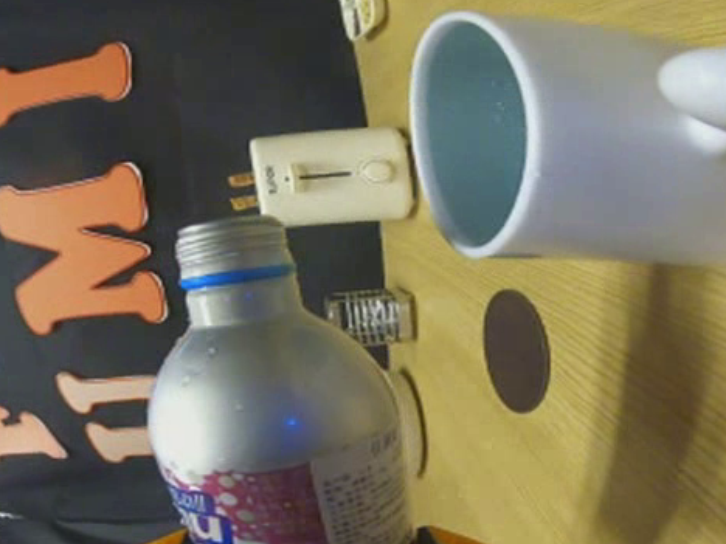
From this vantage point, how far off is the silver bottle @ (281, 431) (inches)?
Depth: 3.9 in.
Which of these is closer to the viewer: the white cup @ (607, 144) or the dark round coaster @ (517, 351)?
Pretty sure it's the white cup.
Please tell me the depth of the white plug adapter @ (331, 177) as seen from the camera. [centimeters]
Its depth is about 50.9 cm.
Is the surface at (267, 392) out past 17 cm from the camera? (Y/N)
N.
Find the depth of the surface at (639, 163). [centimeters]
That's 11.4 cm.
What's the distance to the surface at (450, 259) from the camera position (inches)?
Estimated at 18.3 in.
